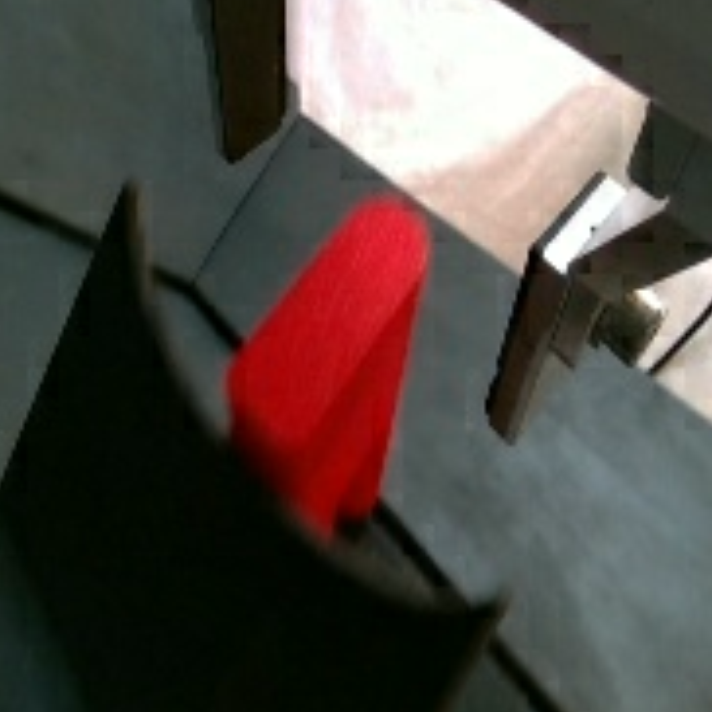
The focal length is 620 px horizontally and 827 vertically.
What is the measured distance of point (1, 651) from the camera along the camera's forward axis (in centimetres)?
12.8

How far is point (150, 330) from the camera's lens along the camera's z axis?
141mm

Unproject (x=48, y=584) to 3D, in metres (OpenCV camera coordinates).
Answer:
(-0.076, 0.043, 0.147)

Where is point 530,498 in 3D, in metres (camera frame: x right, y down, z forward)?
(0.101, 0.062, 0.359)

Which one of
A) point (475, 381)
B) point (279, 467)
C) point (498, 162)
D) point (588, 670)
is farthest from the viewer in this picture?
point (498, 162)

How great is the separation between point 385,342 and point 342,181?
41.9 cm

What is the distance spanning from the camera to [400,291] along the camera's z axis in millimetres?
133

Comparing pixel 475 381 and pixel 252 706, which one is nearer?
pixel 252 706

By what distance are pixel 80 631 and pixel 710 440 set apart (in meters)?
0.382

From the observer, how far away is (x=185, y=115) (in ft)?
1.543

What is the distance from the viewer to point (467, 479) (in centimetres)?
36.5

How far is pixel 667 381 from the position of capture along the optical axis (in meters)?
0.505

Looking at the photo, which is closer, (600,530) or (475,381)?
(600,530)

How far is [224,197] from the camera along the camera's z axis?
1.641ft

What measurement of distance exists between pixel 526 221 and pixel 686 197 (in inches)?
19.82

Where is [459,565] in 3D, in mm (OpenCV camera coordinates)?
(56, 85, 334)

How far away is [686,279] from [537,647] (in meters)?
0.323

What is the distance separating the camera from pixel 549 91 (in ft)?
1.918

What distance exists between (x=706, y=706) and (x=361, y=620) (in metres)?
0.269

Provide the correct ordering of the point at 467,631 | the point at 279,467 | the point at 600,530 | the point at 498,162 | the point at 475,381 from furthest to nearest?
the point at 498,162 > the point at 475,381 > the point at 600,530 > the point at 279,467 > the point at 467,631

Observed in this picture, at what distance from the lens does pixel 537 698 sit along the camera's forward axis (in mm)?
299

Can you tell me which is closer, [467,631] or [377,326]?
[467,631]

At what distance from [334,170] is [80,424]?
1.392ft
